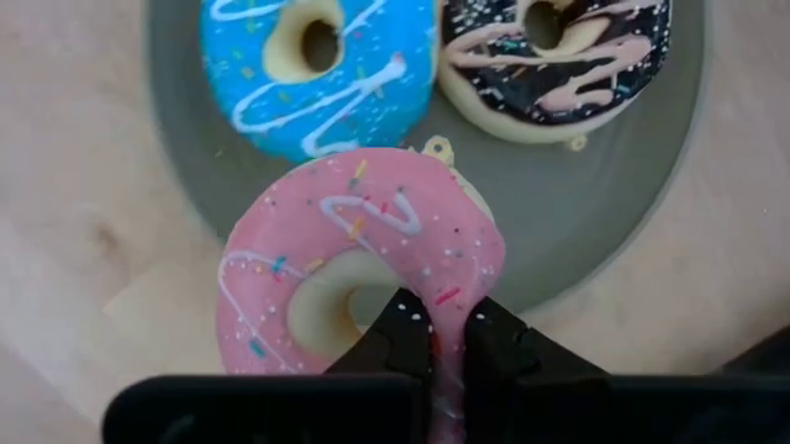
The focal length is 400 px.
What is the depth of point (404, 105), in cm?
13.0
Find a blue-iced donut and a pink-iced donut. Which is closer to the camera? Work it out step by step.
Blue-iced donut: at (309, 112), depth ≈ 13.3 cm
Pink-iced donut: at (374, 216), depth ≈ 8.8 cm
Comparison: 8.8 < 13.3
Closer: pink-iced donut
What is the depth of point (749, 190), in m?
0.18
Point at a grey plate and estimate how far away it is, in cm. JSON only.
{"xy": [572, 199], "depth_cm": 16.1}
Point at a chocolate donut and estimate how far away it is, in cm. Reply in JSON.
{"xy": [538, 94], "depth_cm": 13.7}
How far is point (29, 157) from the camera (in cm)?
16.8
